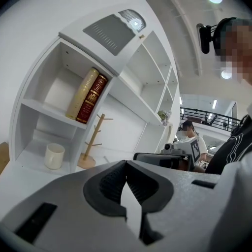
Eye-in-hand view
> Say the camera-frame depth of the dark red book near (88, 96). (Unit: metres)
0.269 m
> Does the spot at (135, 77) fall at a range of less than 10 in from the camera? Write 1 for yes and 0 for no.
0
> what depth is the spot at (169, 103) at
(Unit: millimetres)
781 mm
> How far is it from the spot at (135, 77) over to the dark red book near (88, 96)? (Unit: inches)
21.8 in
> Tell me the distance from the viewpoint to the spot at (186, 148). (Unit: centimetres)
16.4 cm
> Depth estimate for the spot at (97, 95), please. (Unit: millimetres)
290 mm
